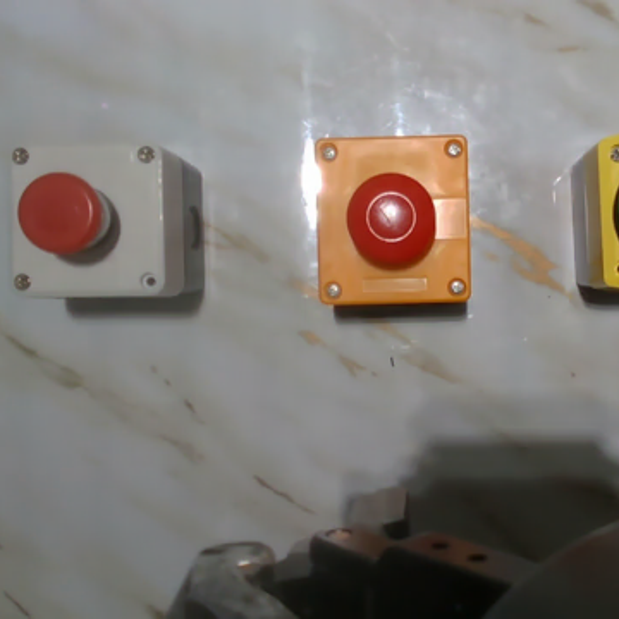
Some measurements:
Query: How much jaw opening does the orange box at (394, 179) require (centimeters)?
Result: ~7.1 centimetres
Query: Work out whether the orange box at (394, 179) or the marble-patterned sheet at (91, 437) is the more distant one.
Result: the marble-patterned sheet
